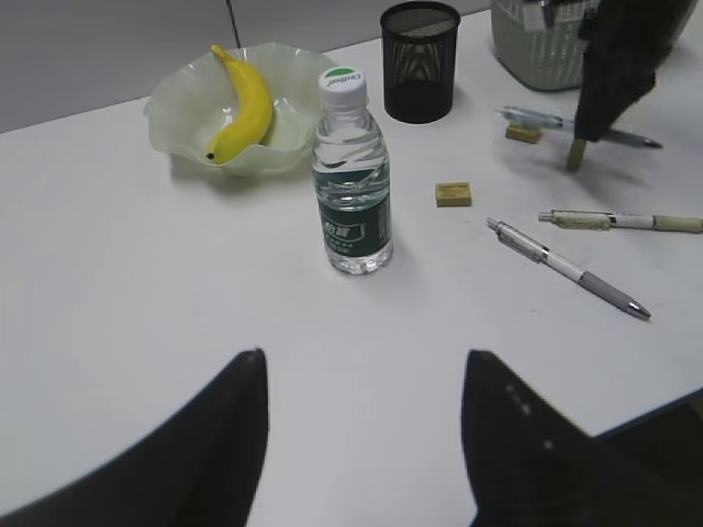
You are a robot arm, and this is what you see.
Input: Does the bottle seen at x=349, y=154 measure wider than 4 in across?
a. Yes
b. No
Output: b.
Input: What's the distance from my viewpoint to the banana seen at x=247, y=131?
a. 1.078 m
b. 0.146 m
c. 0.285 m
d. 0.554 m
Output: d.
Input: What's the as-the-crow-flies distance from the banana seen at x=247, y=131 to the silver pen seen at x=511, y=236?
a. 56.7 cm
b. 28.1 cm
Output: b.
